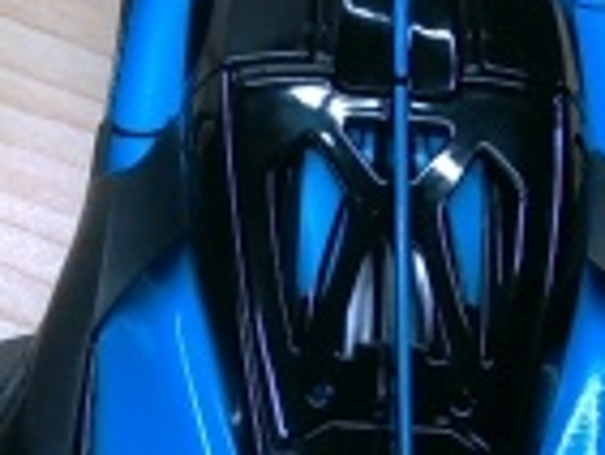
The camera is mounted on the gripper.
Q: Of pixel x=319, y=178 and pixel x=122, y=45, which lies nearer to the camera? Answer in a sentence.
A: Of pixel x=122, y=45 and pixel x=319, y=178, the one nearer the lens is pixel x=319, y=178.
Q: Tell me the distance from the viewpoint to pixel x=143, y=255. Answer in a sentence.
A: The range from the camera to pixel x=143, y=255 is 7.8 centimetres.
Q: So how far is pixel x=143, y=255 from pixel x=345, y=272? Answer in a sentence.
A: The Euclidean distance from pixel x=143, y=255 to pixel x=345, y=272 measures 1.7 centimetres.
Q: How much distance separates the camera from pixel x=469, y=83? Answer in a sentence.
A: The distance between the lens and pixel x=469, y=83 is 8.5 centimetres.
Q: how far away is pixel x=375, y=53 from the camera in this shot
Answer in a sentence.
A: From where the picture was taken, pixel x=375, y=53 is about 8.5 centimetres away.
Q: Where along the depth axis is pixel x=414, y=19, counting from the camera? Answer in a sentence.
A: From the look of it, pixel x=414, y=19 is 8.7 centimetres from the camera.
